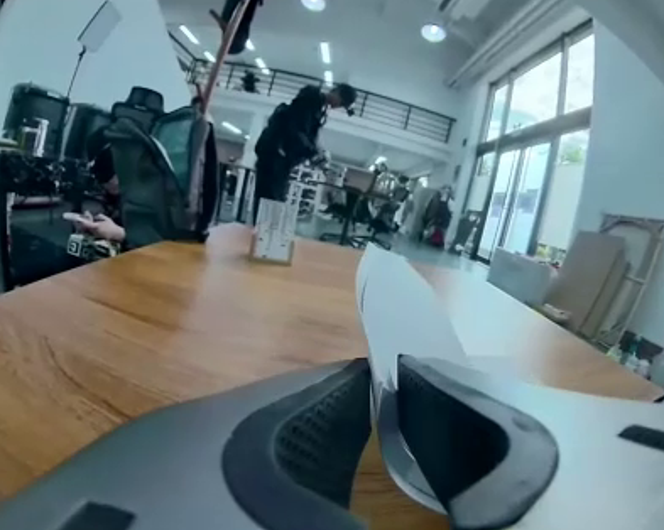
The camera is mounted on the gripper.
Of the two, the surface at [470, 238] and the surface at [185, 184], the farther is the surface at [470, 238].
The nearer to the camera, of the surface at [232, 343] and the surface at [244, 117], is the surface at [232, 343].
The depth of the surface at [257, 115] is 540 centimetres.
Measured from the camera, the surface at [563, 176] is 248 centimetres away.
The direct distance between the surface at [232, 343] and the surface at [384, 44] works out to 668 centimetres.
